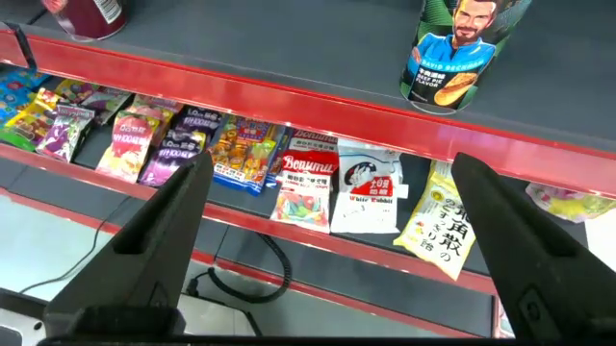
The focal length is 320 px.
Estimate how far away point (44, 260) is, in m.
1.181
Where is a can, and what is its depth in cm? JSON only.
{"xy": [465, 29], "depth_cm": 21.2}
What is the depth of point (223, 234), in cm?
109.6
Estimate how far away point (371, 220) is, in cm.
65.8
